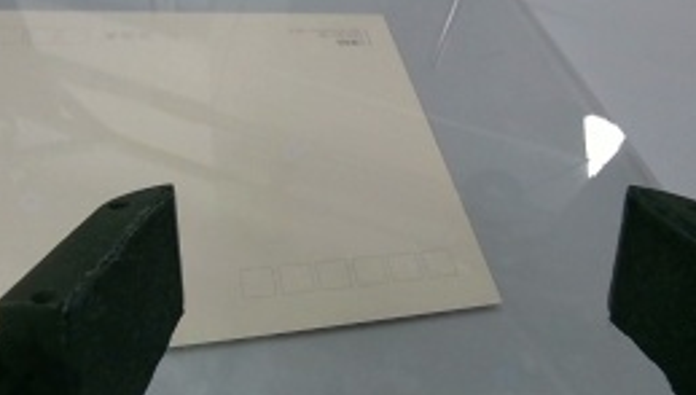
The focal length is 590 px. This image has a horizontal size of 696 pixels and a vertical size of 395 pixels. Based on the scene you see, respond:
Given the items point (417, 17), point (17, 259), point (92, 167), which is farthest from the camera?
point (417, 17)

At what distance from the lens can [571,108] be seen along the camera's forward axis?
0.722 ft

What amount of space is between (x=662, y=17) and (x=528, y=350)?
0.659 ft

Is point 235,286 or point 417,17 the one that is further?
point 417,17

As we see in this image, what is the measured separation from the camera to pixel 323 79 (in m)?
0.207

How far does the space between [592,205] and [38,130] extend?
0.175 meters

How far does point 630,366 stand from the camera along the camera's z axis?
0.158m

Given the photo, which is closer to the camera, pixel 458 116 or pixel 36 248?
pixel 36 248

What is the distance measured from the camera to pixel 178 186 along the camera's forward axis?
16.9 centimetres

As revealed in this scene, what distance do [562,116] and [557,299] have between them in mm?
80

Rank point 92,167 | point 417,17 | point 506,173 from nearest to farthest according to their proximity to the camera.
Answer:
point 92,167 < point 506,173 < point 417,17

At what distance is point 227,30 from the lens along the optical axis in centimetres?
21.4

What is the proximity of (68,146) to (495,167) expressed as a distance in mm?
134

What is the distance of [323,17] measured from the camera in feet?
0.754

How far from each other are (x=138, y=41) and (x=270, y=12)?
52mm

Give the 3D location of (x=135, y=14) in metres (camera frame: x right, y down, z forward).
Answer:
(-0.078, -0.067, 0.211)

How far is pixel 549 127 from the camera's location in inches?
8.33

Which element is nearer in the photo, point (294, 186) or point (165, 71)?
point (294, 186)

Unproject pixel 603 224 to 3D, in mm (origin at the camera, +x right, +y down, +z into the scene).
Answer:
(82, 9, 187)

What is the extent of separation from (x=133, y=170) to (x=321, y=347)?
0.075m

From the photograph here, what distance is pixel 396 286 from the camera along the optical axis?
0.527 ft

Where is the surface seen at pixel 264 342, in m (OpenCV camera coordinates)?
(-0.021, 0.036, 0.146)

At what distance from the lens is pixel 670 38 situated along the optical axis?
0.866 feet
